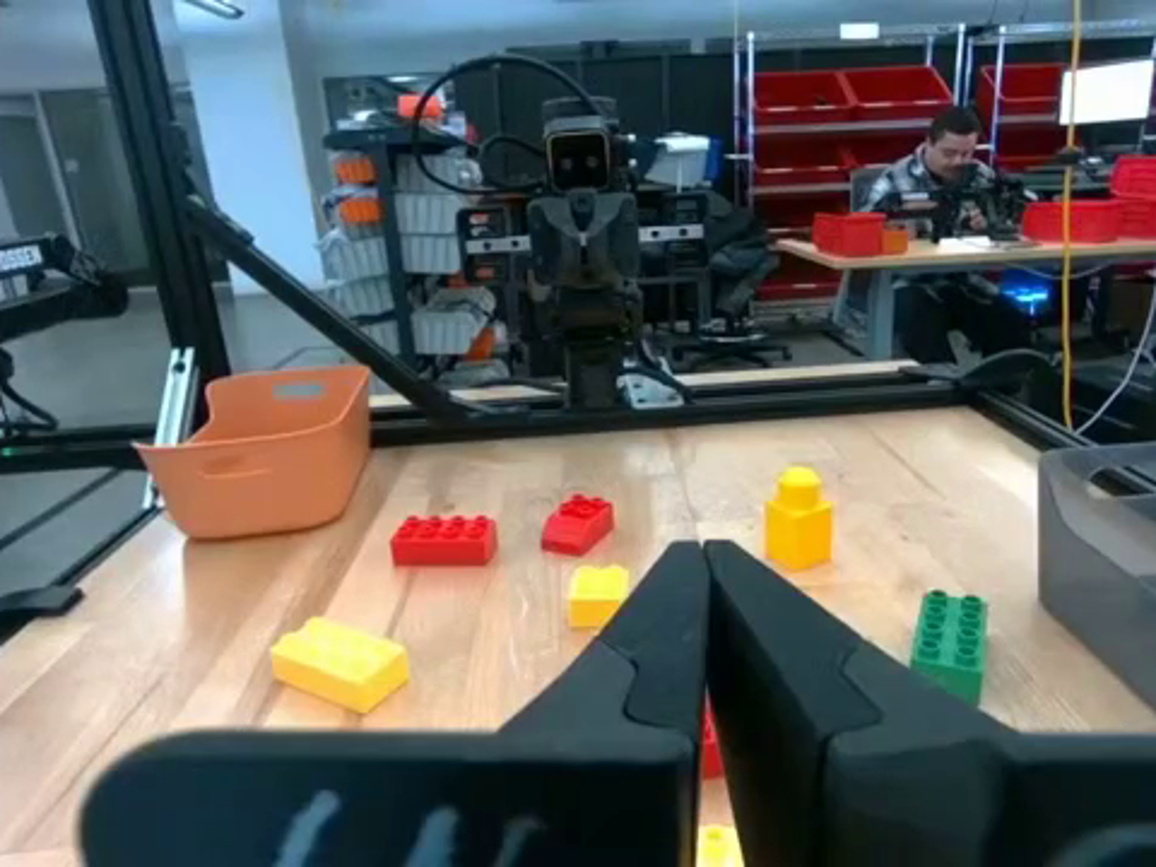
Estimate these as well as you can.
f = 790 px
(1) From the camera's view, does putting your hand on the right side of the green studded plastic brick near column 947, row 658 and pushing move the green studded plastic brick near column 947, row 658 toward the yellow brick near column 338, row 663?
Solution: yes
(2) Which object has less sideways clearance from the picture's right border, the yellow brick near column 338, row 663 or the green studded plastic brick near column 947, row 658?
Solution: the green studded plastic brick
